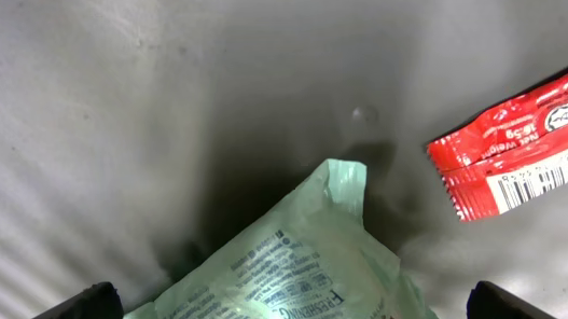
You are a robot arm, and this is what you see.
Input: If a vertical crop line were drawn between the green packet at x=301, y=300 and the barcode at x=524, y=183, which side, right or left, should you keep to retain the barcode at x=524, y=183?
Output: Right.
Input: From the viewpoint of someone looking back toward the camera, is the green packet at x=301, y=300 left of the barcode at x=524, y=183?
Output: No.
